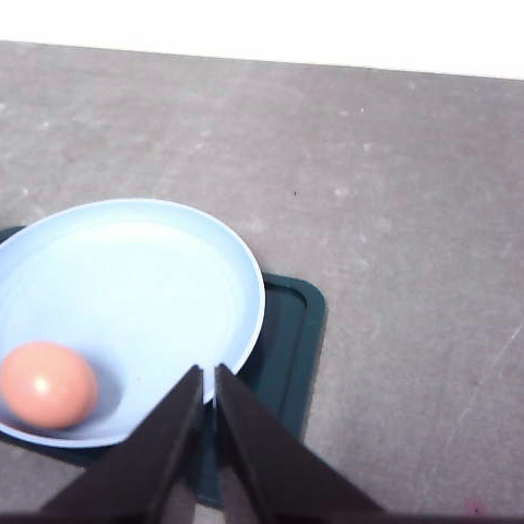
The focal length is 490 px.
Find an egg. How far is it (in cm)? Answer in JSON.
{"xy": [48, 386], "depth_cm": 25.7}
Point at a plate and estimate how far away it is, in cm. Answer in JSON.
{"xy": [143, 284], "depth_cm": 35.3}
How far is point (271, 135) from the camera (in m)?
0.515
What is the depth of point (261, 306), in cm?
30.2
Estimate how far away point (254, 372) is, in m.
0.301
